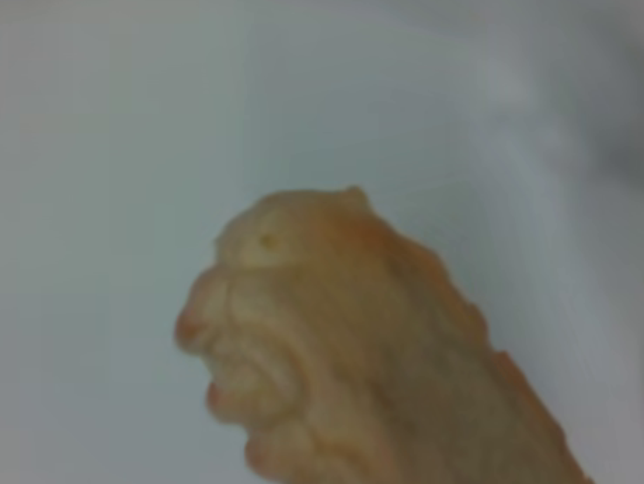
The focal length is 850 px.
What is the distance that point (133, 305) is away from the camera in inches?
11.25

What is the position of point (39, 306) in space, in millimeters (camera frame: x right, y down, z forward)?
(-94, 21, 280)

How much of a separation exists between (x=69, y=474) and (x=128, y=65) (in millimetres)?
159

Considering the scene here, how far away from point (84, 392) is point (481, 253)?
0.505ft

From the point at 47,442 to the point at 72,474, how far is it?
0.51 inches

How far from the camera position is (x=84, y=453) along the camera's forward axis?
26.0cm

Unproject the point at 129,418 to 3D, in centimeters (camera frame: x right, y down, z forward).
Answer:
(-6.1, 5.6, 26.8)

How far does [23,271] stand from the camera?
28.5cm

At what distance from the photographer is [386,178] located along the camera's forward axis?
0.333 m

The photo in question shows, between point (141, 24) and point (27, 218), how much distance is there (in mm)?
103

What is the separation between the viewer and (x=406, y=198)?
331mm

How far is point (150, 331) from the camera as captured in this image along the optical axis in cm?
28.3

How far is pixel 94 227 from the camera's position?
11.64 inches

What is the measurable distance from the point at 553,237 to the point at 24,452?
20.8cm

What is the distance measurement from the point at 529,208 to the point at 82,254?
173mm

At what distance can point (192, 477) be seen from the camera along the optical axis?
0.862 feet

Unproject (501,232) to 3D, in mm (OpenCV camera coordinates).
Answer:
(70, -4, 332)

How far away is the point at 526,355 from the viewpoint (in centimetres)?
30.9
